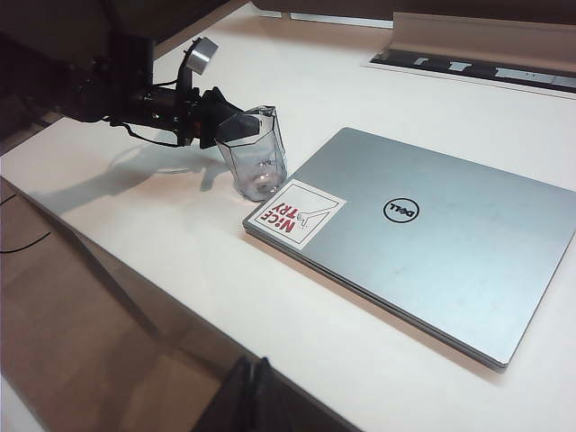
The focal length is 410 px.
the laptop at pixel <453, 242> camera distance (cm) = 43.2
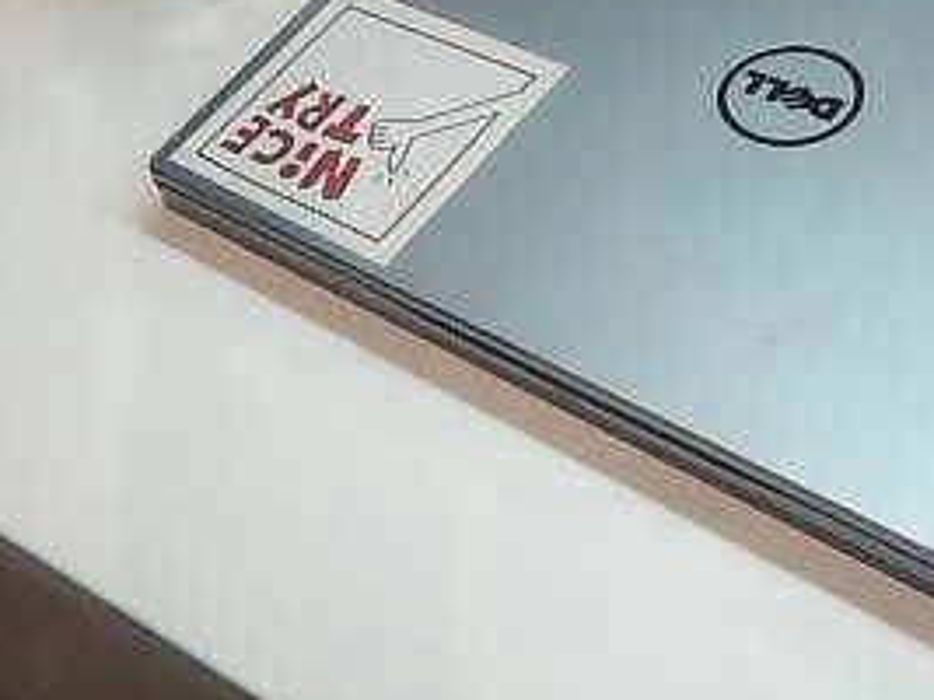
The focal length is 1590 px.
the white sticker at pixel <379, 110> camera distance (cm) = 49.2
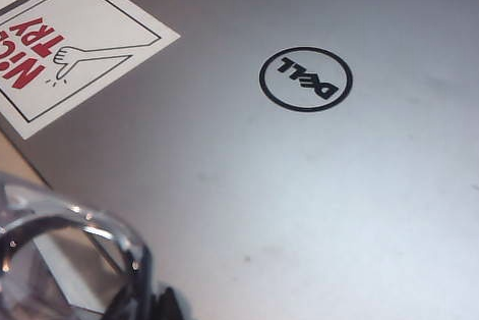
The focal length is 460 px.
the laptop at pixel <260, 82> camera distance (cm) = 20.8
